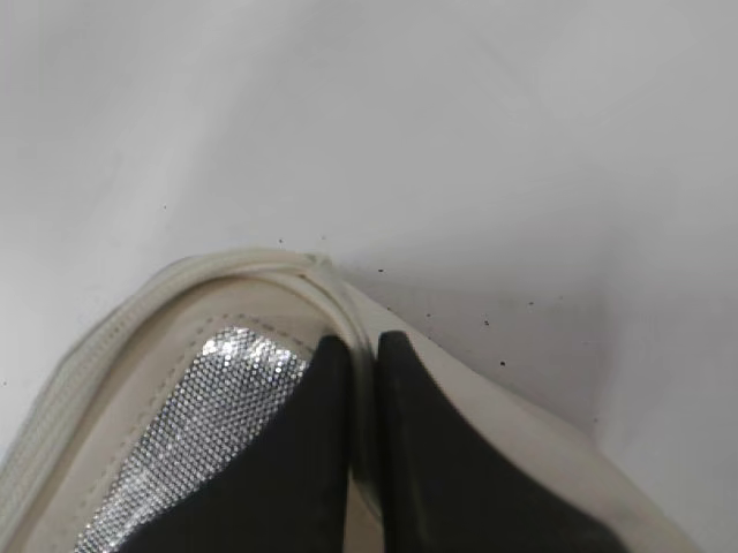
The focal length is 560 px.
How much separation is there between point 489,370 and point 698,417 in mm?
91

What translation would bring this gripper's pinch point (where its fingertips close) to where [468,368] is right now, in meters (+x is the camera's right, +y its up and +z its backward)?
(0.048, -0.029, -0.150)

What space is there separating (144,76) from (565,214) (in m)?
0.238

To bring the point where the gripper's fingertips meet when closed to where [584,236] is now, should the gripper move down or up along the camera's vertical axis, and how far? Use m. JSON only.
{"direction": "up", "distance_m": 0.034}

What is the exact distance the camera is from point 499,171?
0.276m

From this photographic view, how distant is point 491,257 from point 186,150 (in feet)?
0.568

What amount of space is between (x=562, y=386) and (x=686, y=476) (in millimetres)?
63

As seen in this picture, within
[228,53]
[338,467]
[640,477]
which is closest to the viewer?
[338,467]

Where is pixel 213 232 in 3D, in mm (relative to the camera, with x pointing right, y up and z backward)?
(-84, 12, -303)

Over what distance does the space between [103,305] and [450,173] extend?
0.658 ft

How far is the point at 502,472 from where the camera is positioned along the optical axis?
70mm

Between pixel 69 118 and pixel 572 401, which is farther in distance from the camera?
pixel 69 118

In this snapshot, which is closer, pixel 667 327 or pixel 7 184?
pixel 667 327

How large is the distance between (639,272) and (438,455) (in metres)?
0.220

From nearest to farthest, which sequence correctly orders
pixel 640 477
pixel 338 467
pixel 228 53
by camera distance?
pixel 338 467 → pixel 640 477 → pixel 228 53

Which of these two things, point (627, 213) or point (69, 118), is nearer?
point (627, 213)

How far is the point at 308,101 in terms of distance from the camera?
0.977ft

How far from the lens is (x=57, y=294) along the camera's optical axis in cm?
31.8

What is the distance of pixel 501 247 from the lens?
0.274 metres

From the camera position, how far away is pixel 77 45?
329 mm

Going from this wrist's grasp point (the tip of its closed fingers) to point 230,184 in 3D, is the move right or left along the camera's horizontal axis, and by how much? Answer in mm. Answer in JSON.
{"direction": "left", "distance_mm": 74}

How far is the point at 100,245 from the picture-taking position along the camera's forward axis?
0.315 meters

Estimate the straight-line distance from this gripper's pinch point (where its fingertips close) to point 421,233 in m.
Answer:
0.167

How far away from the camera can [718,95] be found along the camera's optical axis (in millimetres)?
263

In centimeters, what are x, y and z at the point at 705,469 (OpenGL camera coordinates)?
(14.6, -9.3, -24.9)

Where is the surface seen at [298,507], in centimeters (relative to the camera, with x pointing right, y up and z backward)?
(-0.8, -2.8, -6.2)

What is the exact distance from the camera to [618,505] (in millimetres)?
253
